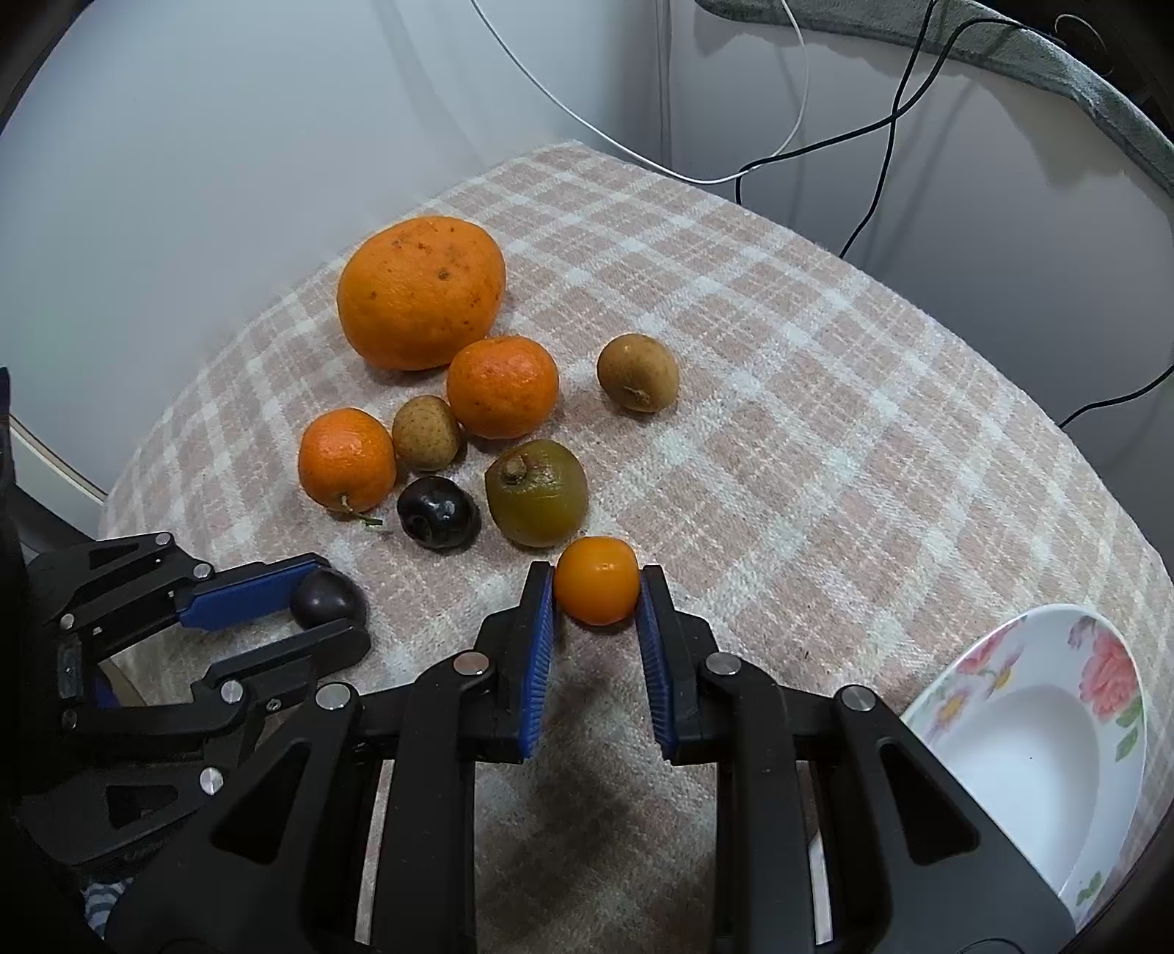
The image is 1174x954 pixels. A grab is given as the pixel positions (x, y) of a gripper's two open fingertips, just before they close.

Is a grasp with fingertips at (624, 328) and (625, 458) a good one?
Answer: Yes

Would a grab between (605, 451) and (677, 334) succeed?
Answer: Yes

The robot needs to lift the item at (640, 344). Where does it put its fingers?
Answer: [[608, 435], [666, 341]]

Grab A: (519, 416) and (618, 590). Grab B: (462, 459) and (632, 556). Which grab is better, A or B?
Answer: B

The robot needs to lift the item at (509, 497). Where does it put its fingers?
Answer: [[465, 539], [619, 472]]

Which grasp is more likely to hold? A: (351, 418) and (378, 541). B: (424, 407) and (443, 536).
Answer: A

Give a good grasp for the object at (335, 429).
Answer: [[361, 404], [384, 553]]

